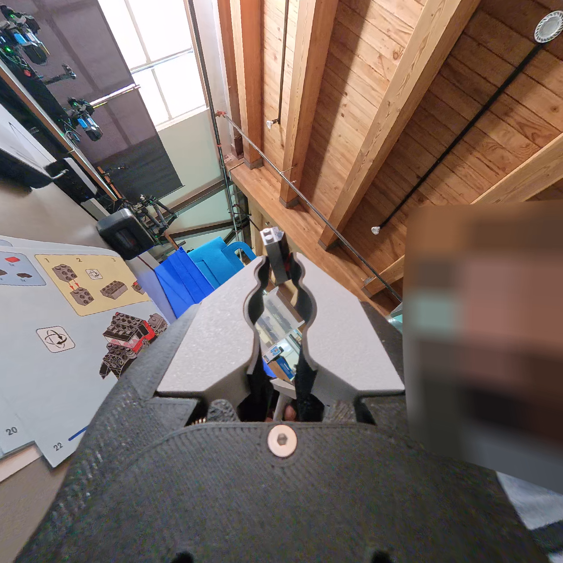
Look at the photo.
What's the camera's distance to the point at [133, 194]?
168.3 in or so.

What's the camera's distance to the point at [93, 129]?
77.7 in or so.

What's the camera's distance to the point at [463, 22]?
64.5 in or so.

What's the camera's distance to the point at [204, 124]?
170.6 in or so.

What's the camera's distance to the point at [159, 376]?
2.7 in or so.

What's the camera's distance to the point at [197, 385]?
2.6 in or so.

